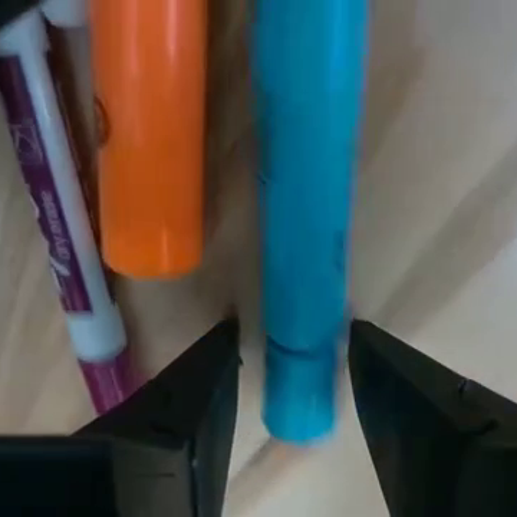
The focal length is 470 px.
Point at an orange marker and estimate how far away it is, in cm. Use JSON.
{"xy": [147, 30], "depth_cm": 7.1}
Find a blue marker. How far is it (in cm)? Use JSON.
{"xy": [310, 30], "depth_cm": 7.0}
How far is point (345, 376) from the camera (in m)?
0.123
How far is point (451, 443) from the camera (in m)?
0.063
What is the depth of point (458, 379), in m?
0.075
